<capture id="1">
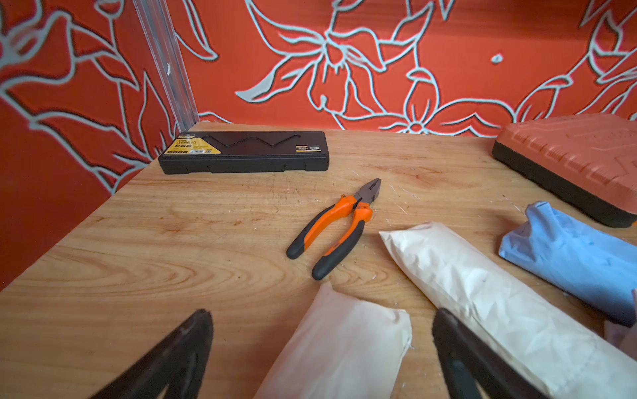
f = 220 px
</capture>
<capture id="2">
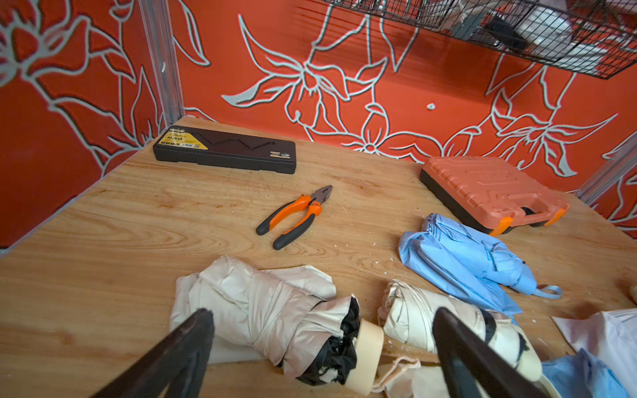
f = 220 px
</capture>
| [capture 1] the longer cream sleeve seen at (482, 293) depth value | 6.1 inches. |
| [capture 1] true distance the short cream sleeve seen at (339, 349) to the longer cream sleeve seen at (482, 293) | 4.2 inches. |
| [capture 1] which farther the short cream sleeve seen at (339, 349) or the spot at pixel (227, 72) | The spot at pixel (227, 72). |
